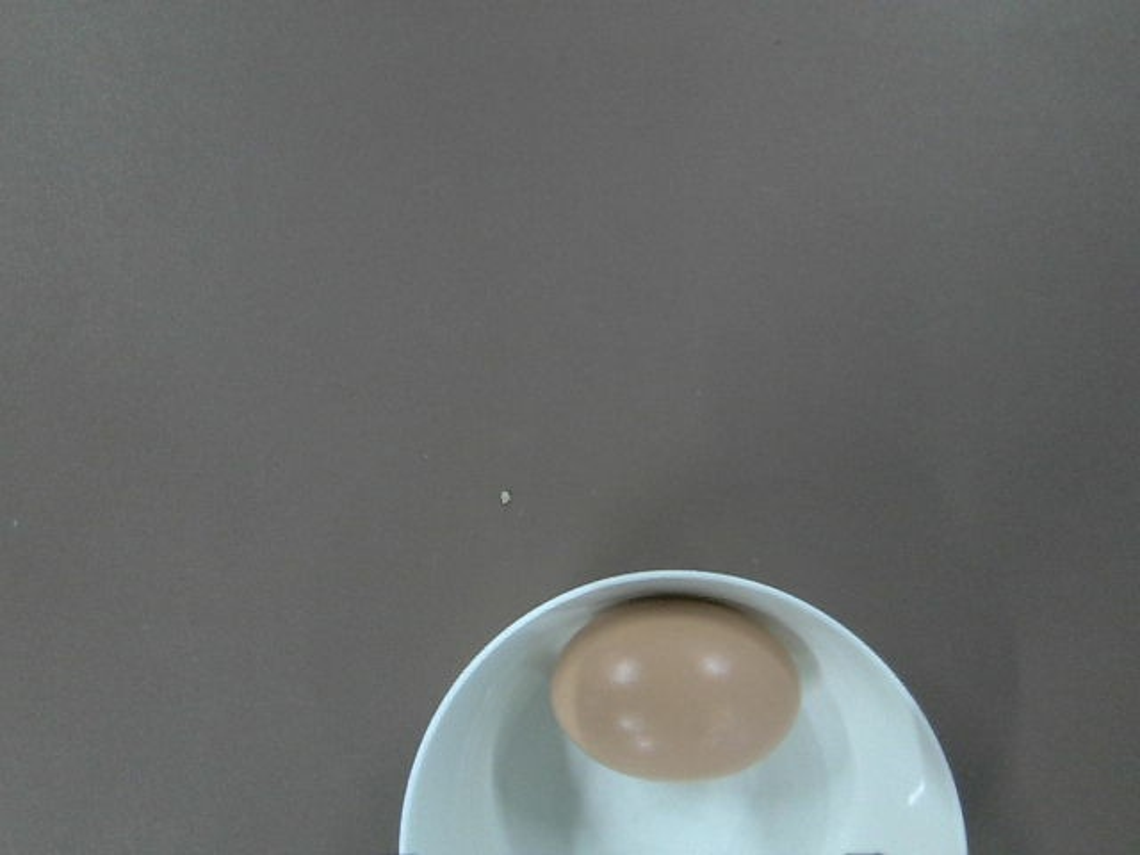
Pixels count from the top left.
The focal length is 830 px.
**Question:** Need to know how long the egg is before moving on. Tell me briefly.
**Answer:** 5.9 cm, roughly.

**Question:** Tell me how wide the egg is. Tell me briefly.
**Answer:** It's about 4.1 cm across.

